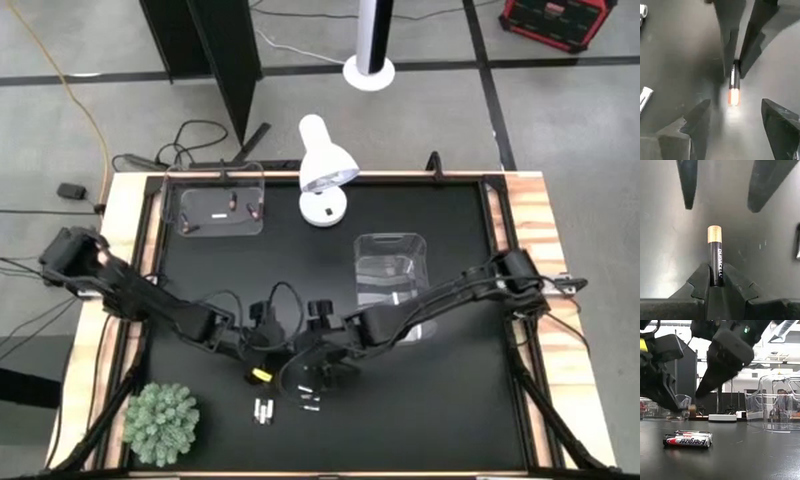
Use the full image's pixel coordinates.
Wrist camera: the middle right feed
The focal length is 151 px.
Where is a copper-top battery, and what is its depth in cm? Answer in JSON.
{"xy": [714, 253], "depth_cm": 10.5}
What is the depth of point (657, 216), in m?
0.176
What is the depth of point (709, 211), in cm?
17.6
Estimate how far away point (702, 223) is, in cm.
17.0
